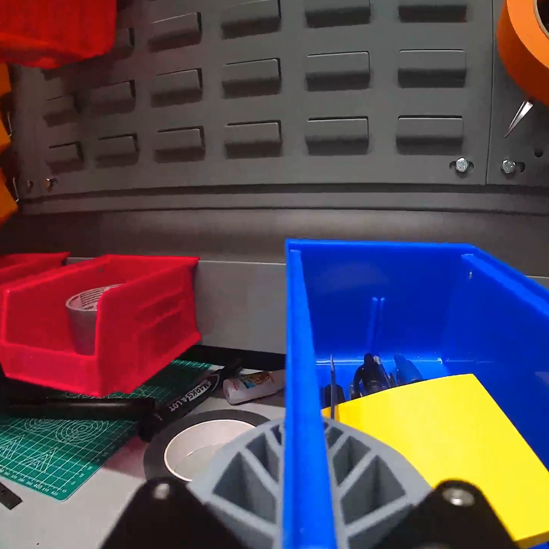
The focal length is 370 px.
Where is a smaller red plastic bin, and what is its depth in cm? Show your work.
Position in the image: (147, 316)
Edges: (2, 325), (195, 325)
Size in the image = 195 − 2 = 193 px
Real size ≈ 15.1 cm
Depth = focal length × real size / size in the image = 370 × 15.1 / 193 = 28.9 cm
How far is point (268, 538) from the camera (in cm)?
6.2
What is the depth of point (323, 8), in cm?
26.5
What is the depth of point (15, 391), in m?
0.401
